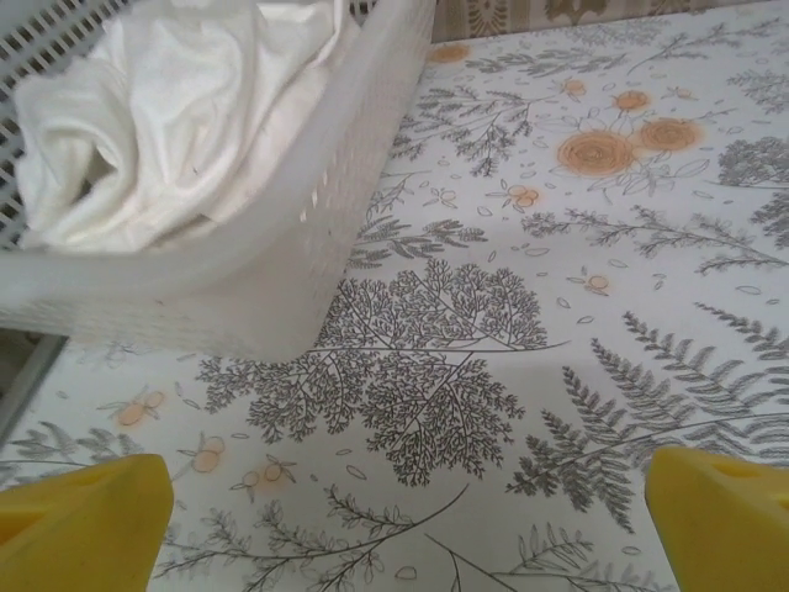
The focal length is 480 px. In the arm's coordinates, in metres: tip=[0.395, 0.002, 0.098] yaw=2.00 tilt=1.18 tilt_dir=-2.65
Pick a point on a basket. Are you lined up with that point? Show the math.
Basket: at (248, 290)
Where the gripper would land if lowered vertically: (447, 567)
Gap right in the image ≈ -0.046 m
Gap up in the image ≈ 0.056 m
Image right, in the arm's axes = (cos(yaw), sin(yaw)) = (cos(2.00), sin(2.00)) = (-0.416, 0.909)
Image up, in the arm's axes = (-sin(yaw), cos(yaw)) = (-0.909, -0.416)
Move = gap right × image right + gap up × image up = -0.046 × (-0.416, 0.909) + 0.056 × (-0.909, -0.416) = (-0.032, -0.065) m
New position = tip + move = (0.395, 0.002) + (-0.032, -0.065) = (0.363, -0.063) m
Distance to move = √((-0.032)² + (-0.065)²) = 0.072 m
Lined up (within 0.02 m)? 0.072 ≥ 0.02, so no
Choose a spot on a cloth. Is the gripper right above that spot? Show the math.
Cloth: at (154, 120)
Where the gripper would land if lowered vertically: (447, 567)
Gap right in the image ≈ -0.130 m
Gap up in the image ≈ 0.194 m
Image right, in the arm's axes = (cos(yaw), sin(yaw)) = (cos(2.00), sin(2.00)) = (-0.416, 0.909)
Image up, in the arm's axes = (-sin(yaw), cos(yaw)) = (-0.909, -0.416)
Move = gap right × image right + gap up × image up = -0.130 × (-0.416, 0.909) + 0.194 × (-0.909, -0.416) = (-0.122, -0.199) m
New position = tip + move = (0.395, 0.002) + (-0.122, -0.199) = (0.273, -0.197) m
Distance to move = √((-0.122)² + (-0.199)²) = 0.233 m
Lined up (within 0.02 m)? 0.233 ≥ 0.02, so no
